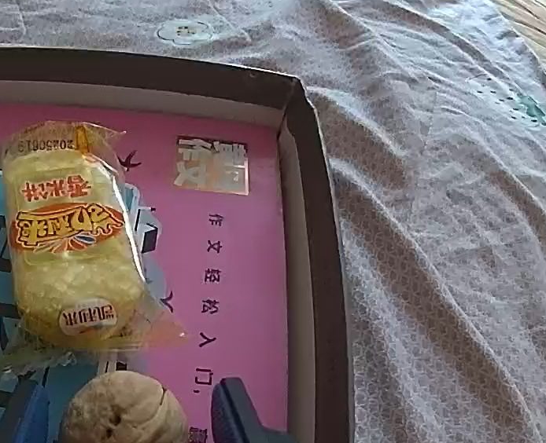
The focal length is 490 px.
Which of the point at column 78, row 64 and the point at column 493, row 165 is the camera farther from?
the point at column 493, row 165
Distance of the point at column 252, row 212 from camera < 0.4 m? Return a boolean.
true
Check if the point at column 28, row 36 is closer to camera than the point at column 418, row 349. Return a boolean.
false
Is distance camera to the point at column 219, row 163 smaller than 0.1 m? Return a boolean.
false
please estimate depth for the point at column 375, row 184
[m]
0.219 m
